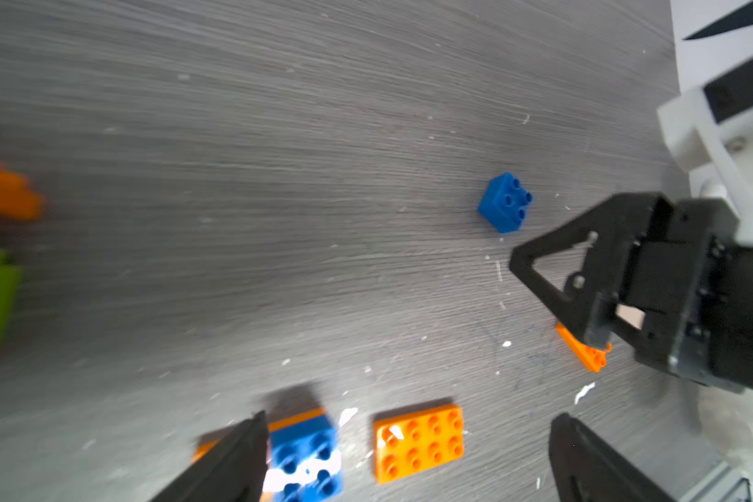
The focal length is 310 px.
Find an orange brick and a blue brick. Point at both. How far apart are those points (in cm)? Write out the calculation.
Orange brick: pixel (430, 429), depth: about 20.0 cm
Blue brick: pixel (504, 204), depth: about 23.1 cm
Offset across the image: about 15.4 cm
Depth offset = 23.1 - 20.0 = 3.1 cm
Total distance = sqrt(offset across the image^2 + depth offset^2) = sqrt(15.4^2 + 3.1^2) = 15.7 cm
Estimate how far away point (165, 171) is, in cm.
15.4
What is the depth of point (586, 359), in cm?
28.7
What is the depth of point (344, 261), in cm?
19.4
